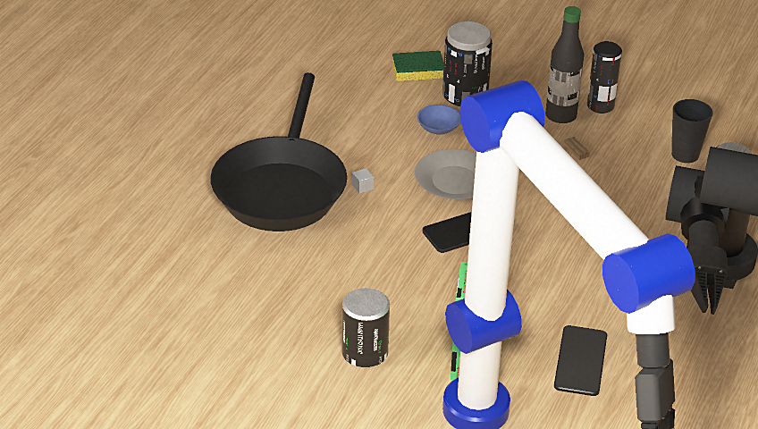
1. Could you estimate how far the sponge @ (417, 65) is from the camera? Roughly is fine.
around 3.3 meters
2. What's the distance from my viewpoint to the jar @ (467, 61)? Roughly is fine.
around 3.2 meters
3. How far back from the lens is the block @ (362, 180)? Roughly is fine.
around 3.0 meters
4. What is the Euclidean distance between the jar @ (467, 61) and the pan @ (280, 177)? Roughly is fine.
around 0.4 meters
5. Report the depth value at the pan @ (280, 177). Roughly is fine.
around 3.0 meters
